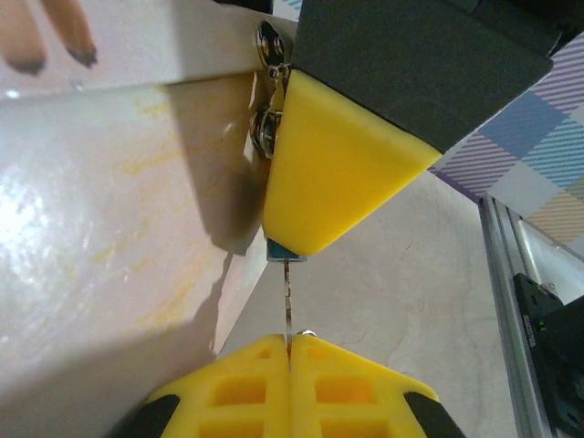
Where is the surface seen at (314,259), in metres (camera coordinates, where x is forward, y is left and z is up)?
(0.309, -0.024, -0.034)

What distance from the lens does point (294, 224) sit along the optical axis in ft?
0.286

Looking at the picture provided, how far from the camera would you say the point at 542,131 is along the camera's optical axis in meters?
0.563

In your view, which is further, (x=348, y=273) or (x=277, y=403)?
(x=348, y=273)

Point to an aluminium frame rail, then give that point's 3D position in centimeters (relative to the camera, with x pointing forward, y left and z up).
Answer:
(511, 274), at (47.0, -29.8, -7.2)

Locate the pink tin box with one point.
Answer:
(109, 237)

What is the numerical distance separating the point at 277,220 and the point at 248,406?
0.139 feet

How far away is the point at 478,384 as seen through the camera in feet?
0.980

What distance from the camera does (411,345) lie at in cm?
29.3

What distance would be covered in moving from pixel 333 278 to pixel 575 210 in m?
0.546

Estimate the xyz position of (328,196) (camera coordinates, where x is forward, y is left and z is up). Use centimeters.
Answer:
(8.1, -0.9, 0.5)

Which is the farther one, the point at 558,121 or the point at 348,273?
the point at 558,121

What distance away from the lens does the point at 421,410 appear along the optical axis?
0.058m

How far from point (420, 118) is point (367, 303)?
25.4cm

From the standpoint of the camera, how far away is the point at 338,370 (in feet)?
0.234

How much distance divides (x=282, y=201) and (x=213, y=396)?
43 mm

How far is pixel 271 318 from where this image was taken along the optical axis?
24.8cm

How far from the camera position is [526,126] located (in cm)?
56.6

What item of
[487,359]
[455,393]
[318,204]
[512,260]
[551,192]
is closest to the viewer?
[318,204]

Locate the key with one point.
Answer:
(288, 297)

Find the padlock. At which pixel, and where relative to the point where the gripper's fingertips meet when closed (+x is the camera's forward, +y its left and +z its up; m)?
(279, 252), offset (0.004, 0.003, 0.027)
